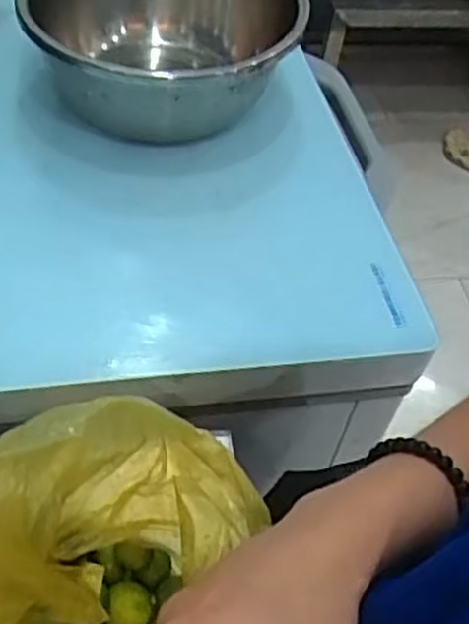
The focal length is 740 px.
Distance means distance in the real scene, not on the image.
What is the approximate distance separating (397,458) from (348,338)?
0.23 m

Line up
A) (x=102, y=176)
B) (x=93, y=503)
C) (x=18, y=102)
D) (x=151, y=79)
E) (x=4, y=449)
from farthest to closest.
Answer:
(x=18, y=102)
(x=102, y=176)
(x=151, y=79)
(x=93, y=503)
(x=4, y=449)

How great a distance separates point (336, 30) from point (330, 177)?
45.11 inches

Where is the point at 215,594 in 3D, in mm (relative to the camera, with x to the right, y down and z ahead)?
(-8, 102, 279)

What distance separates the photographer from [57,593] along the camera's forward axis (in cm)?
37.8

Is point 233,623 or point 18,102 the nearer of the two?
point 233,623

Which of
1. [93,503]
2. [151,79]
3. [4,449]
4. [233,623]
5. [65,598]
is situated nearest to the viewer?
[233,623]

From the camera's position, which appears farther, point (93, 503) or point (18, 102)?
point (18, 102)

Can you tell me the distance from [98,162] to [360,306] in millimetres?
263

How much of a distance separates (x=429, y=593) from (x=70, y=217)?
0.44 metres

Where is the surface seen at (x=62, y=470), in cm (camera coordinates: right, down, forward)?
(-9.0, 8.3, 38.7)

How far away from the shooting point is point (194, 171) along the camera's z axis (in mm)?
663

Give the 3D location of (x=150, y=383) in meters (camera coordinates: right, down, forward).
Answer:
(-0.062, 0.052, 0.545)

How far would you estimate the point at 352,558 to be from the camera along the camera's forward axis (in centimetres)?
30.8

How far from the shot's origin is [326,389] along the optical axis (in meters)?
0.60

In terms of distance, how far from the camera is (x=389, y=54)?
2.02 metres

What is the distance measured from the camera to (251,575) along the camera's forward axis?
289mm

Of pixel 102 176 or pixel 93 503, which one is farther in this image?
pixel 102 176

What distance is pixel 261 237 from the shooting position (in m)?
0.64

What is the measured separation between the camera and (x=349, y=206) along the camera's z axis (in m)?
0.67

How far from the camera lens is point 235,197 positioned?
0.65m

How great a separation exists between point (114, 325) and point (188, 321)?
0.188 feet

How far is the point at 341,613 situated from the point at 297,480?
215mm
